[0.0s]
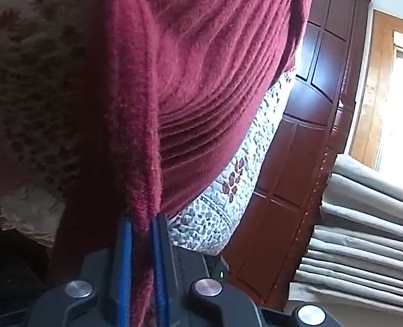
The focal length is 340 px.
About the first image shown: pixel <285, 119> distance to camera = 138.7 centimetres
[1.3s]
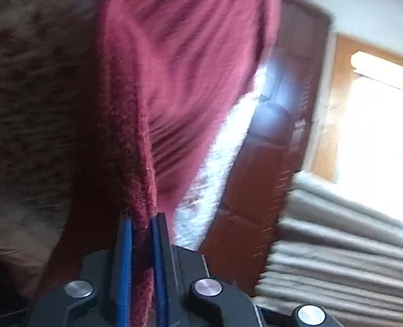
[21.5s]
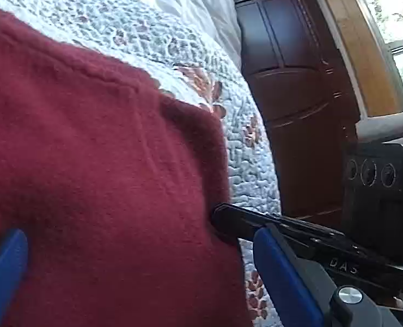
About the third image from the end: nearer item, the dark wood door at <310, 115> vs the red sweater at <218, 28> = the red sweater
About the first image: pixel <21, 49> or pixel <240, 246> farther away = pixel <240, 246>
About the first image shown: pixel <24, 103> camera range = 23.0 centimetres
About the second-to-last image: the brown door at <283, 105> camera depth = 155.0 centimetres
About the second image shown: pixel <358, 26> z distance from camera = 184.6 centimetres
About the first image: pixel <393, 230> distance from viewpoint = 117.9 centimetres
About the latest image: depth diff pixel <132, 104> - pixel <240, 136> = -44.9 centimetres
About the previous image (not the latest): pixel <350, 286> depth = 123.1 centimetres
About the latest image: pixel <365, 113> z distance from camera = 119.3 centimetres
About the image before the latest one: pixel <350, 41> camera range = 180.1 centimetres
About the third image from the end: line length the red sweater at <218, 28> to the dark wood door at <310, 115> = 127.3 centimetres
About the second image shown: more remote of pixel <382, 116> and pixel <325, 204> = pixel <382, 116>
